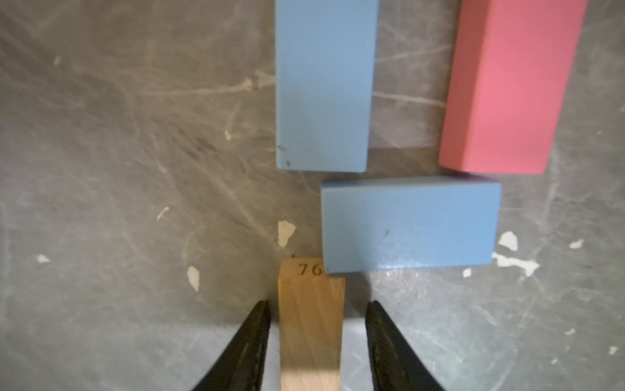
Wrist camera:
Can you tell me whether the plain tan wood block at pixel (x=310, y=335) or the lengthwise light blue block at pixel (x=322, y=85) is closer to the gripper's fingertips?
=> the plain tan wood block
Distance check: which is farther from the gripper's fingertips, the pale pink block at pixel (x=506, y=85) or the crosswise light blue block at pixel (x=409, y=224)?
=> the pale pink block
